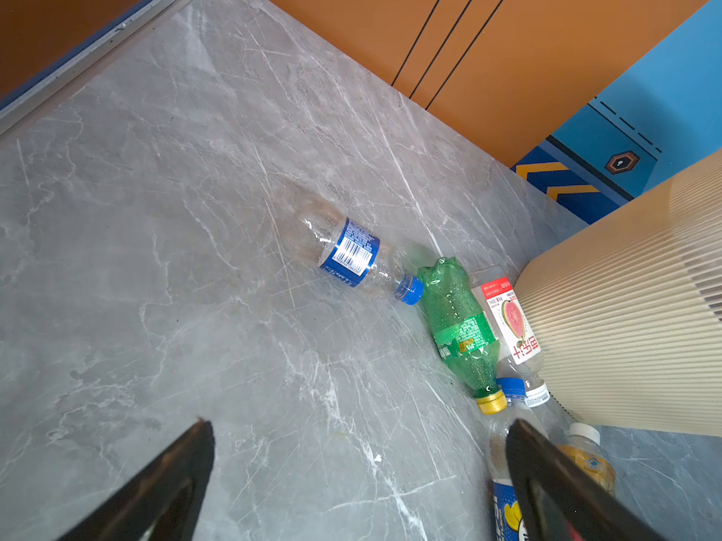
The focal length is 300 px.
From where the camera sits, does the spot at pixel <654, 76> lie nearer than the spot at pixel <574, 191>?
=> yes
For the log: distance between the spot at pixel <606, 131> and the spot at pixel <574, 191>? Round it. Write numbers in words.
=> five inches
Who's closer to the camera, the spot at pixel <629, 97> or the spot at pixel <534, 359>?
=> the spot at pixel <534, 359>
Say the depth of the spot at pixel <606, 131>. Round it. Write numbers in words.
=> twenty inches
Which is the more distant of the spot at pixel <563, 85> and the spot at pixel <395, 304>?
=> the spot at pixel <563, 85>
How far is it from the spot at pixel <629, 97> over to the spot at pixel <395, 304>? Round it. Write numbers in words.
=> nineteen inches
